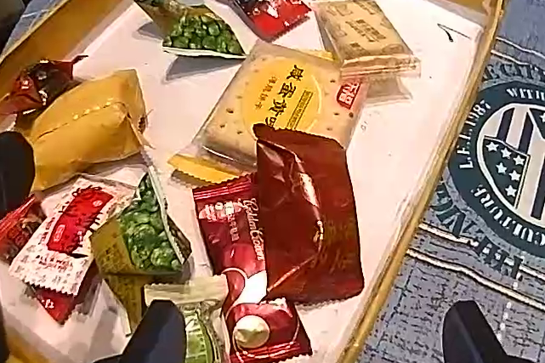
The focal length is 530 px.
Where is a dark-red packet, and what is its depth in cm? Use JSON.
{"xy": [265, 329], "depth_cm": 21.0}
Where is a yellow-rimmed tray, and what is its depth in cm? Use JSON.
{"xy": [445, 3], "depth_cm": 33.3}
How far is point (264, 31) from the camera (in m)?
0.31
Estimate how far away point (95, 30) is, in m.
0.31
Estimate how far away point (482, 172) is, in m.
0.27
